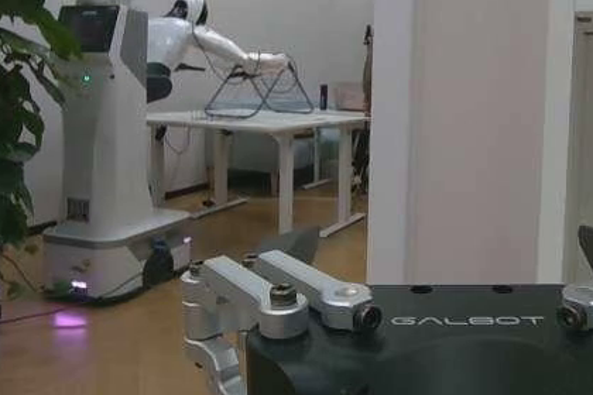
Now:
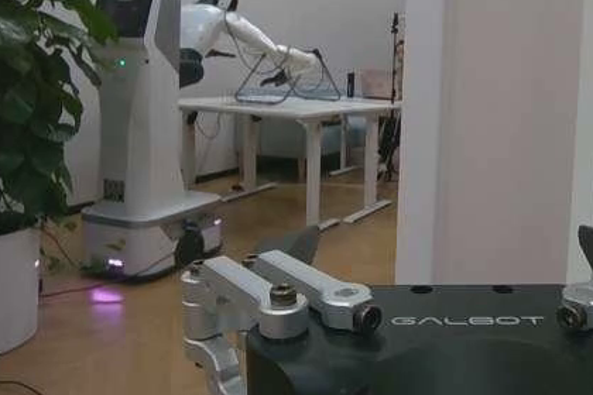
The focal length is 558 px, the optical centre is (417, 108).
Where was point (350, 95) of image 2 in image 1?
[323, 107]
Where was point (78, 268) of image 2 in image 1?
[39, 292]
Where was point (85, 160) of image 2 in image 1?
[46, 179]
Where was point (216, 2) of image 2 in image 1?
[185, 15]
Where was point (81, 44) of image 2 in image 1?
[42, 60]
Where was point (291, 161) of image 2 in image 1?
[263, 175]
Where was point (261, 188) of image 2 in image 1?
[233, 203]
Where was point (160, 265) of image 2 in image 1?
[127, 287]
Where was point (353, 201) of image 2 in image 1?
[327, 214]
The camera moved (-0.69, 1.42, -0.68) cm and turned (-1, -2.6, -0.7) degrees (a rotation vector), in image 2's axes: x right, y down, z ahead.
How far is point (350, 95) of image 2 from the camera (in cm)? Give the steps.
Match in image 1: (323, 107)
Lens distortion: small
With the camera's turn undone = (323, 107) rotated by (1, 2.6, 0.7) degrees = (349, 96)
Parallax in x = 349 - 350 = -1 px, too small to triangulate
Depth by eye: about 461.2 cm
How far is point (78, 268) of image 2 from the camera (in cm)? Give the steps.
Match in image 1: (39, 292)
Lens distortion: small
With the camera's turn undone = (39, 292) rotated by (1, 2.6, 0.7) degrees = (75, 272)
Parallax in y = 272 - 268 = 4 px, too small to triangulate
Depth by eye: about 253.0 cm
